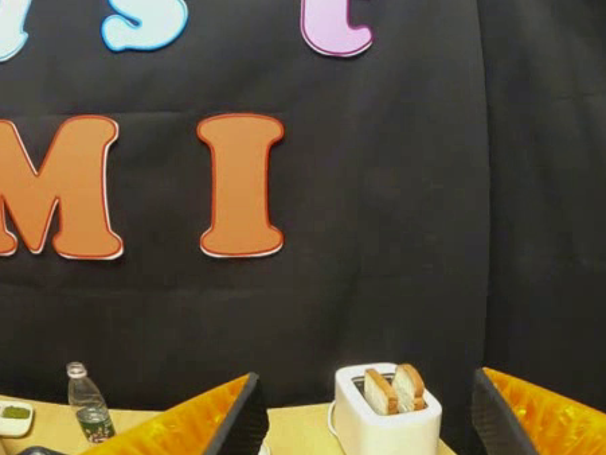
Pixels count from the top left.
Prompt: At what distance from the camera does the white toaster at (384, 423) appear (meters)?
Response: It's about 0.517 m away.

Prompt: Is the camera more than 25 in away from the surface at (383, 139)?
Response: yes

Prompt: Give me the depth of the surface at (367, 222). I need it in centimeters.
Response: Roughly 87.6 cm.

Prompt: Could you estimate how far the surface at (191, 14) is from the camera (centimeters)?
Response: I'd estimate 75.7 cm.

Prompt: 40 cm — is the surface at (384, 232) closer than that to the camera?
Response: no

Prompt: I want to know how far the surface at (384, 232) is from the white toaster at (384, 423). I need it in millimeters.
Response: About 471 mm.

